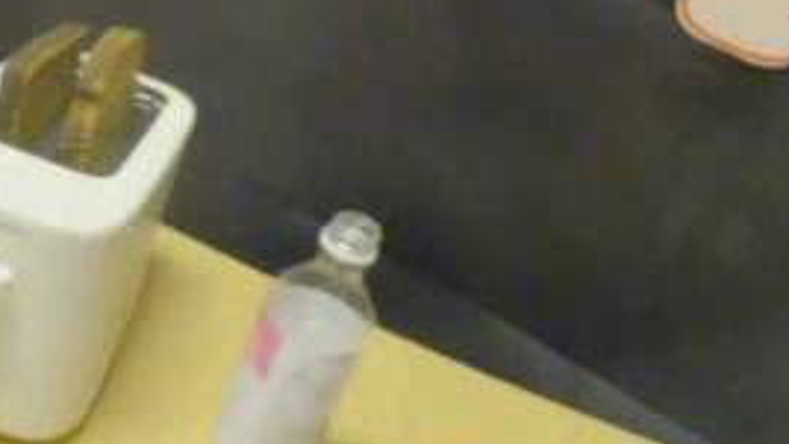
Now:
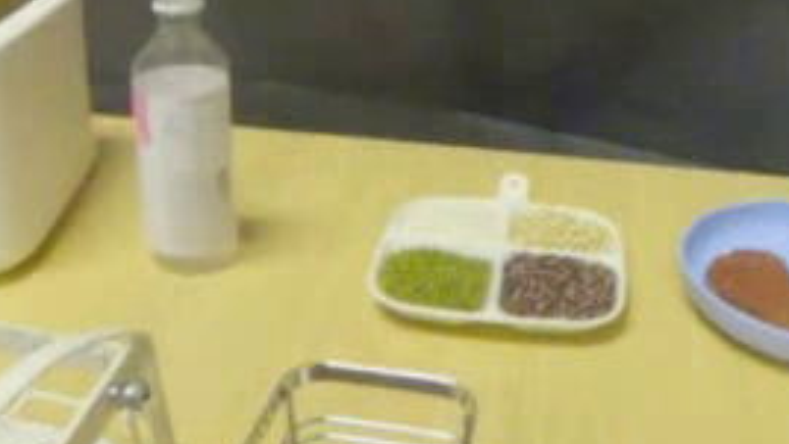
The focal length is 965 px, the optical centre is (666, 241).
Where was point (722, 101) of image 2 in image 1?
[752, 393]
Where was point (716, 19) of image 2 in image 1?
[784, 319]
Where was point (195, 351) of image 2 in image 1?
out of view
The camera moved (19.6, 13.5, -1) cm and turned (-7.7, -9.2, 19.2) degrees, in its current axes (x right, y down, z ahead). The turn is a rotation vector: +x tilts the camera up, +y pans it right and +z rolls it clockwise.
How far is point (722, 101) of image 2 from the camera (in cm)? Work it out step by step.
In image 1: (752, 393)
Lens distortion: too large to triangulate
Depth by eye ≈ 87.8 cm
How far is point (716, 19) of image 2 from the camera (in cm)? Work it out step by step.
In image 1: (784, 319)
Lens distortion: too large to triangulate
Depth by eye ≈ 84.2 cm
